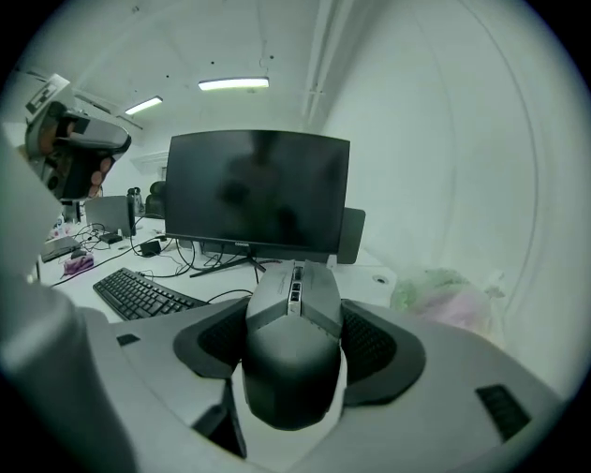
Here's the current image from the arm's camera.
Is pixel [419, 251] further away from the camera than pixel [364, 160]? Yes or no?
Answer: No.
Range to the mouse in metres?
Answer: 0.07
